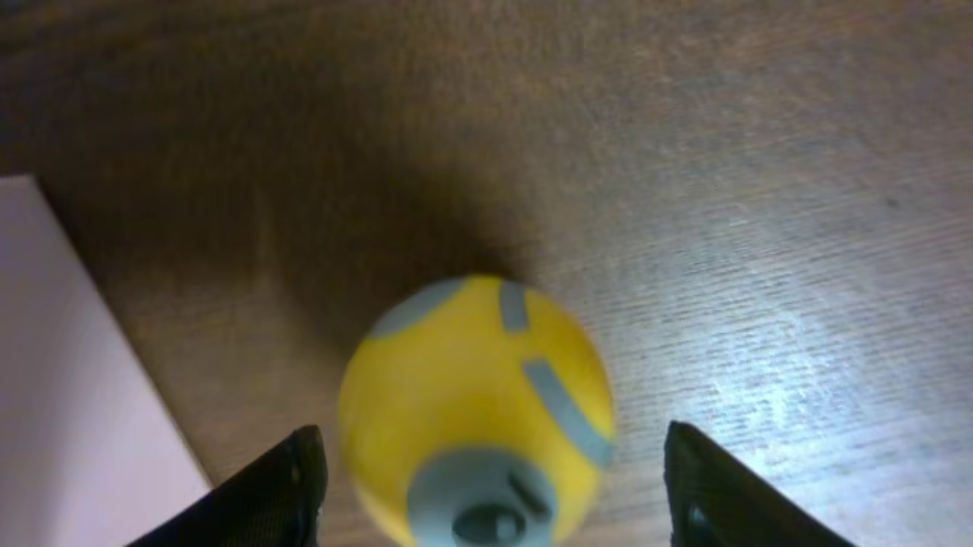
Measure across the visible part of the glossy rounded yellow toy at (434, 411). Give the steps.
Physical size ≈ 5.1 cm
Edge pixels: (339, 411), (611, 411)
Size in the image = 611 - 339 = 272 px
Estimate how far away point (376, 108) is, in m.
0.116
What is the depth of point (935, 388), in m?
0.138
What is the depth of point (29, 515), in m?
0.096
